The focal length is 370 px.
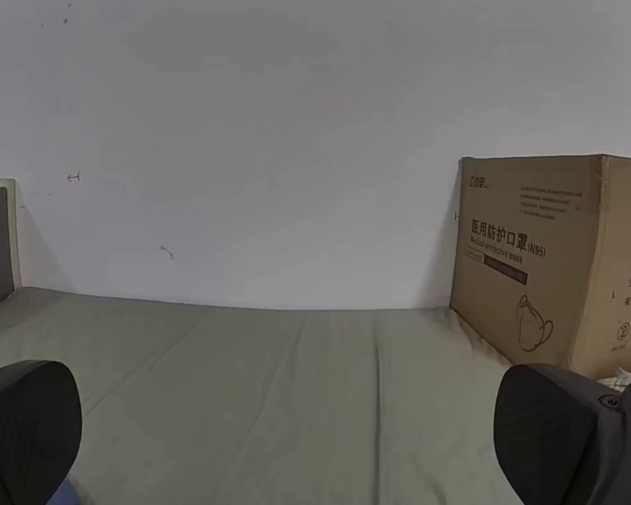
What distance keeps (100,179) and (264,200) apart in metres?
0.53

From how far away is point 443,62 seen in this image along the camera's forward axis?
3.349 feet

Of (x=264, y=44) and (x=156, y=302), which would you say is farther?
(x=156, y=302)

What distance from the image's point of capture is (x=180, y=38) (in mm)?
945

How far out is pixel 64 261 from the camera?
3.501 feet

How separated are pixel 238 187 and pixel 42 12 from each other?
97.3 centimetres

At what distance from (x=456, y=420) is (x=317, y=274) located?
631mm

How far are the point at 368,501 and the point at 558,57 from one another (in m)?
1.41

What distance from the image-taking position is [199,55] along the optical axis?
3.158ft

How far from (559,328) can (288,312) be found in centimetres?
74.0

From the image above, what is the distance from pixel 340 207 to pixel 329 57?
1.488 feet

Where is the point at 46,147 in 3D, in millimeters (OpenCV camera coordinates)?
(-891, -317, 977)

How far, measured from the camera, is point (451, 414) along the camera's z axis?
2.087ft

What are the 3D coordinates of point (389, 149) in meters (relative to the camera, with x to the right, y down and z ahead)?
(0.225, -0.306, 1.076)

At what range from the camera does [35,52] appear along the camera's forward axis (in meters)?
0.90

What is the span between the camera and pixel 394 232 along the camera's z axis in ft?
3.73

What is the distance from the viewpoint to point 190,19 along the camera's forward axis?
933 millimetres

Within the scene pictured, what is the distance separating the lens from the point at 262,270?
1.13 metres

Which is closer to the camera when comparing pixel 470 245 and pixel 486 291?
pixel 486 291

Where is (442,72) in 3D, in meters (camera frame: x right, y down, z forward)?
(0.409, -0.548, 1.029)
